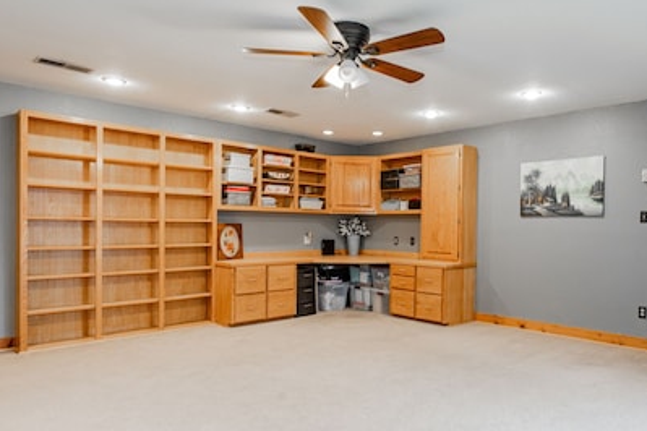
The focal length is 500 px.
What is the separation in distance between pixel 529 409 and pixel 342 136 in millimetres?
4937

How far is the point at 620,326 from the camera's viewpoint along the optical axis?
478cm

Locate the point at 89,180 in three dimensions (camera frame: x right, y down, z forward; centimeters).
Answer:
(-239, -35, 557)

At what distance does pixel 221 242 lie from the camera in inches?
253

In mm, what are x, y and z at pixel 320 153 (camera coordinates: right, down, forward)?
(-14, -926, 7566)

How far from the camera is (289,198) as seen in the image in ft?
23.0

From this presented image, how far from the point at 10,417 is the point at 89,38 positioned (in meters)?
2.54

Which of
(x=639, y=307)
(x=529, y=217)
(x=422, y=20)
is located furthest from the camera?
(x=529, y=217)

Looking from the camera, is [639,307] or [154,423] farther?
[639,307]

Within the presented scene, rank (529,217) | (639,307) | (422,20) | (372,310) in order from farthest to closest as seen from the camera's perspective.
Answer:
(372,310)
(529,217)
(639,307)
(422,20)

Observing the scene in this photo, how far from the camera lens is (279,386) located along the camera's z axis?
148 inches

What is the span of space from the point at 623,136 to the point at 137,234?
5.33 m

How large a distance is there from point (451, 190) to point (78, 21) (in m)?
4.25

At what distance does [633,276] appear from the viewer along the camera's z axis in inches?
186

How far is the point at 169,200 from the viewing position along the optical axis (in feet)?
20.0

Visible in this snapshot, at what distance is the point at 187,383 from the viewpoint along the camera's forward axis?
3.89 meters

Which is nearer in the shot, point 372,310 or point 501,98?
point 501,98

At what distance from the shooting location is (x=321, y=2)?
292 cm

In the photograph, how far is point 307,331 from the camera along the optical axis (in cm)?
568

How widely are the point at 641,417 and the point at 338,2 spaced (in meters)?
3.18

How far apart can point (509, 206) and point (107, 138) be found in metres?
4.60

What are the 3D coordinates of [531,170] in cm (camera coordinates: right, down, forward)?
(246, -53, 566)

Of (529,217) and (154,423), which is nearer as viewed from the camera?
(154,423)
